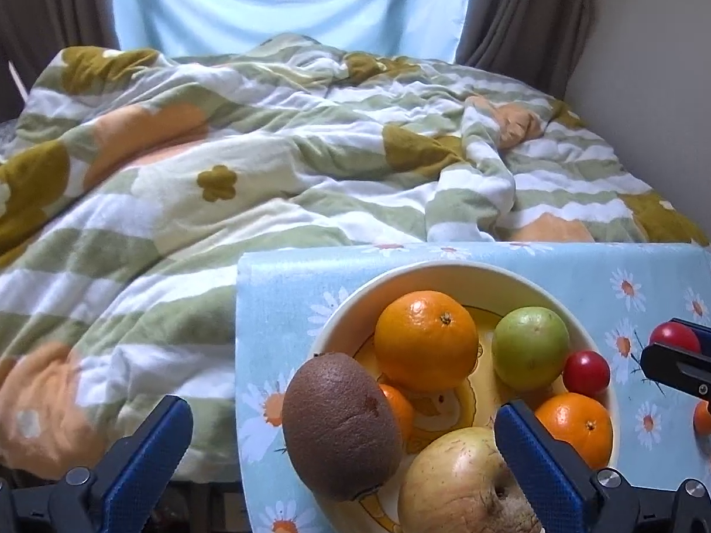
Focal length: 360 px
Seen through the back of a slide of this image, which side holds the green apple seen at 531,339, left or right?
Answer: Left
Putting the brown kiwi into the spot the green apple currently occupies means moving it which way in the image, left or right?
Answer: Right
To push the bowl seen at 488,291 off the farther of the photo's left and right edges, which side of it do I poke, right or left?
Answer: Right
